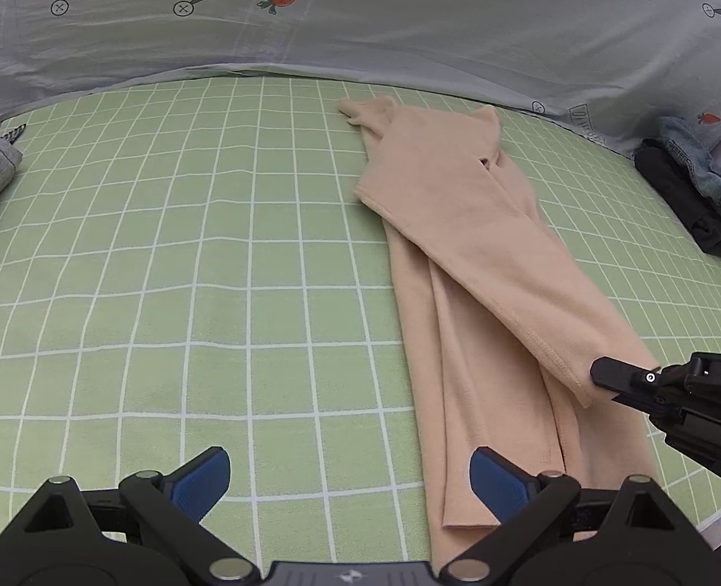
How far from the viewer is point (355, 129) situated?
0.440m

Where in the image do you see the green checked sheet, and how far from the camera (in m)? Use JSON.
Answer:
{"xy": [187, 265], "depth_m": 0.268}

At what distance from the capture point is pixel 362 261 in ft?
0.986

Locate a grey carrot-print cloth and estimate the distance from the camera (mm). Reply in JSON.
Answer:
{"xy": [350, 24], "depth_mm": 506}

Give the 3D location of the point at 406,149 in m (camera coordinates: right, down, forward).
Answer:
(0.044, -0.139, 0.368)

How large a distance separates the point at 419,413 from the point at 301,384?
0.231 feet

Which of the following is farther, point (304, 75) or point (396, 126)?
point (304, 75)

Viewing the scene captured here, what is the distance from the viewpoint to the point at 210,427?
0.649 ft

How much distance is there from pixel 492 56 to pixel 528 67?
6.8 centimetres

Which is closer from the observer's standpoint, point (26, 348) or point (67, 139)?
point (26, 348)

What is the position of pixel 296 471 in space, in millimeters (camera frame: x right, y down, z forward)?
(-34, 92, 194)

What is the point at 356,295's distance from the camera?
27.8cm

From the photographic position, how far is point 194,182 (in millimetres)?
330

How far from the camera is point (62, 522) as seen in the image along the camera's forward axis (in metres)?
0.064

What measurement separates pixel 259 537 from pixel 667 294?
48.6 centimetres

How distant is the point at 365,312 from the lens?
0.885 ft

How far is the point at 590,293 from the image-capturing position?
0.249 metres

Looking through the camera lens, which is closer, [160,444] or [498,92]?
[160,444]

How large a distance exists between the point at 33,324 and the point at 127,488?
223 millimetres
